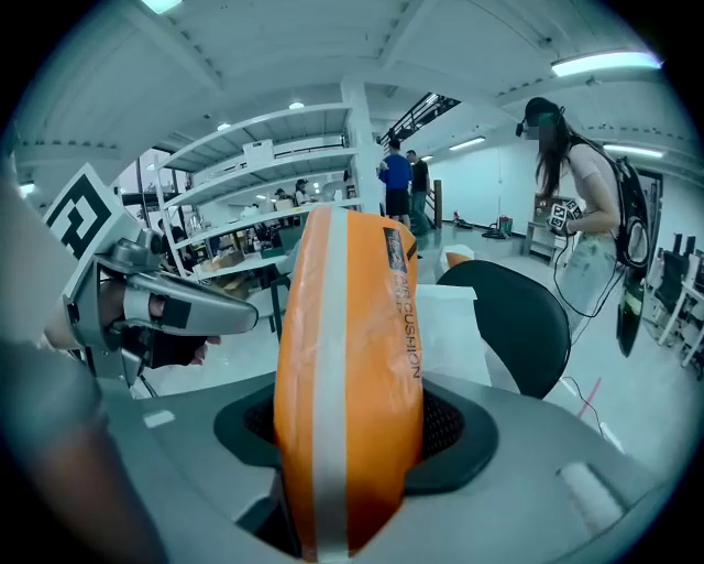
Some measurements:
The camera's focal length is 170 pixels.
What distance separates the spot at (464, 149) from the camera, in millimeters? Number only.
3264
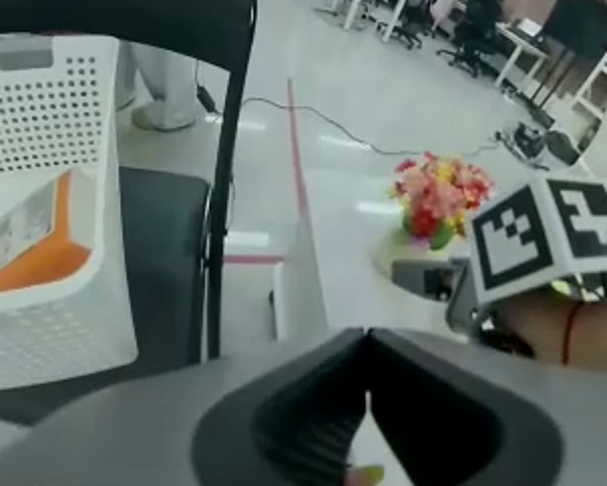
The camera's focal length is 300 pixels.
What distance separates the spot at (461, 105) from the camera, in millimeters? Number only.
2239
